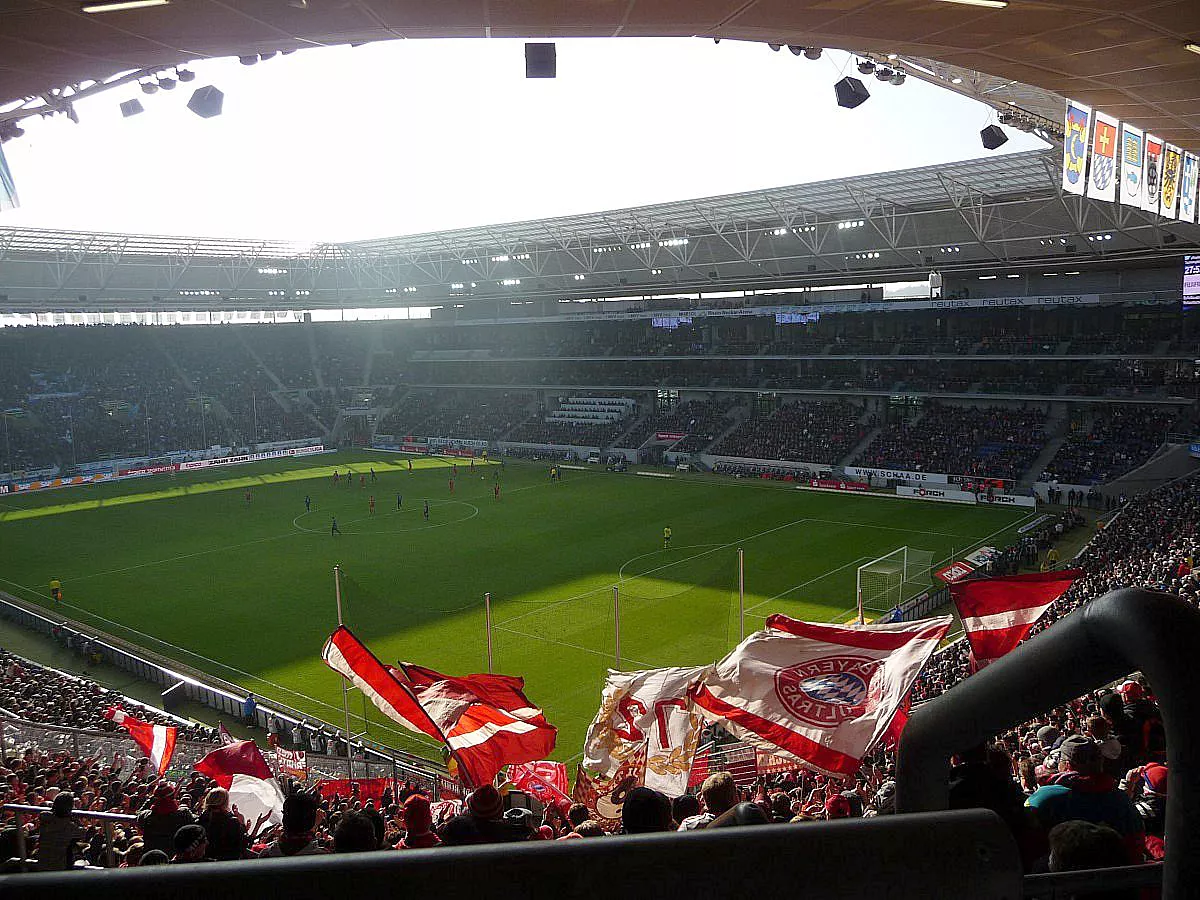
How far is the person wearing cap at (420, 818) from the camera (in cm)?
498.0
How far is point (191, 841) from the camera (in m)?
5.332
